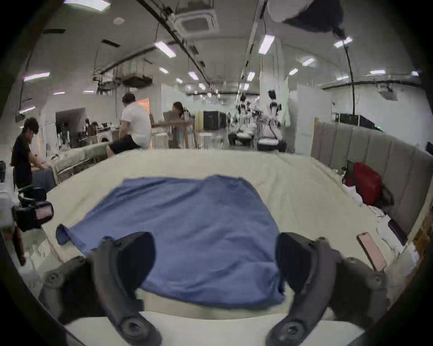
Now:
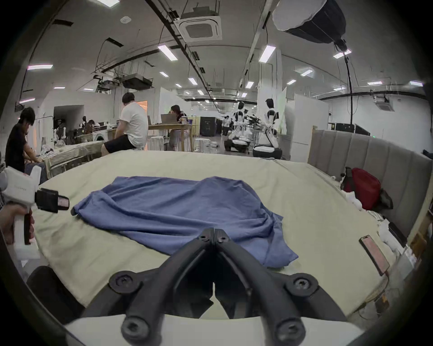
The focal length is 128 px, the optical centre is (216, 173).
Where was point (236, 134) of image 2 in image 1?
[239, 128]
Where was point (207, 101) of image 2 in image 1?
[209, 94]
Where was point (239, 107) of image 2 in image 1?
[242, 100]
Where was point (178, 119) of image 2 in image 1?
[180, 115]
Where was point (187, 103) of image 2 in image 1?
[189, 97]
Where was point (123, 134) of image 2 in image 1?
[127, 134]
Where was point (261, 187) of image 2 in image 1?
[261, 183]
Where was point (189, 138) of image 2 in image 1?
[193, 134]
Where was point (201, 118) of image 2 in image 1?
[204, 113]
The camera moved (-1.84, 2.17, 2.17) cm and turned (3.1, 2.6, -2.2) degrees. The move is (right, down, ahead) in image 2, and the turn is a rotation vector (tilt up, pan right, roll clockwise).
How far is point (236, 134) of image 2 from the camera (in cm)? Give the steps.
In image 1: (239, 128)
Lens distortion: small
With the camera's turn undone = (239, 128) rotated by (-3.1, -2.6, 2.2) degrees = (234, 137)
Shift in y = 137 - 134 = 3 px, too small to triangulate
Estimated depth: about 376.7 cm
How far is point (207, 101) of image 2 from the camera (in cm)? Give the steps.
In image 1: (209, 94)
Lens distortion: too large to triangulate
Estimated depth: about 740.7 cm
